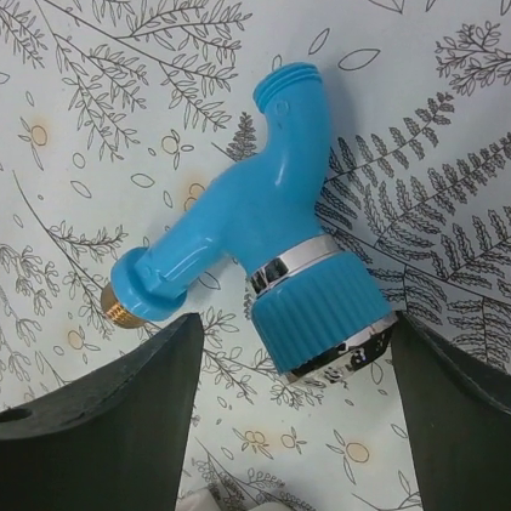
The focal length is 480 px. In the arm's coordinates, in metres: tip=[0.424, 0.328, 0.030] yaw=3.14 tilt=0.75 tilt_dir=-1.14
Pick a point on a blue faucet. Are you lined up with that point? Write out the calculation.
Blue faucet: at (270, 245)
Going straight down, the gripper lands at: (295, 326)
Gap right in the picture ≈ -0.002 m
Gap up in the picture ≈ 0.027 m
Picture right, in the arm's axes = (cos(yaw), sin(yaw)) = (cos(3.14), sin(3.14)) = (-1.000, 0.002)
Picture up, in the arm's axes = (-sin(yaw), cos(yaw)) = (-0.002, -1.000)
Move = gap right · picture right + gap up · picture up = -0.002 · (-1.000, 0.002) + 0.027 · (-0.002, -1.000) = (0.002, -0.027) m
Goal = tip + move = (0.424, 0.328) + (0.002, -0.027) = (0.426, 0.301) m
Length of the move = √(0.002² + (-0.027)²) = 0.027 m
Lined up (within 0.02 m)? 0.027 ≥ 0.02, so no
